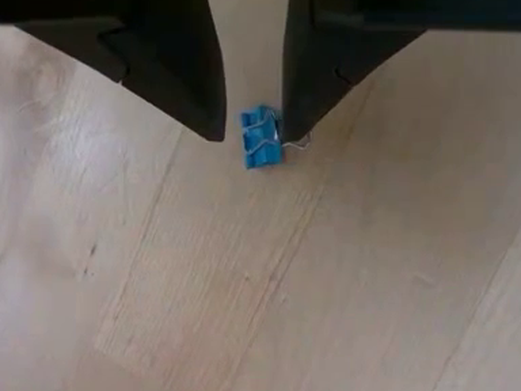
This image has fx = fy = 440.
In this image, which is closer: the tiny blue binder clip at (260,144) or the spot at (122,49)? the spot at (122,49)
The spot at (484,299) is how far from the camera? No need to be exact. about 98 millimeters
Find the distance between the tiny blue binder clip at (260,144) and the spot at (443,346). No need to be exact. about 69 millimeters
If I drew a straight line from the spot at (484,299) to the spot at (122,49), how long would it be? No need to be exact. about 91 millimeters
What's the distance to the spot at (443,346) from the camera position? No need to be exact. about 101 millimeters
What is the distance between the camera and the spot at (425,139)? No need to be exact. about 104 millimeters
